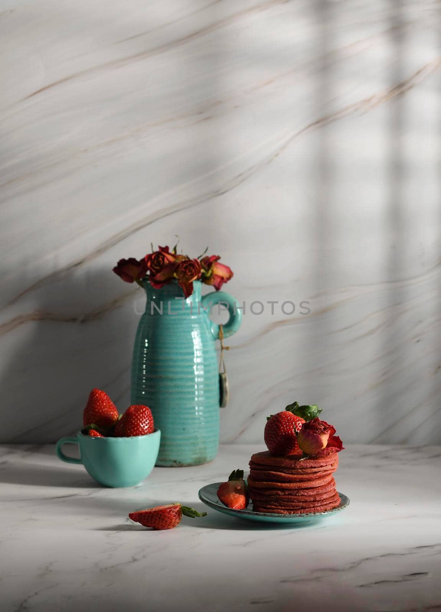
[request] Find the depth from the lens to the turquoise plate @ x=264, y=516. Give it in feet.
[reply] 3.4 ft.
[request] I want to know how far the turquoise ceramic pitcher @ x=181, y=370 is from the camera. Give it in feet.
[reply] 4.2 ft.
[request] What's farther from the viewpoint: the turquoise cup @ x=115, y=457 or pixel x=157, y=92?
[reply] Pixel x=157, y=92.
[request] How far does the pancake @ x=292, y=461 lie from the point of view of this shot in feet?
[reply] 3.4 ft.
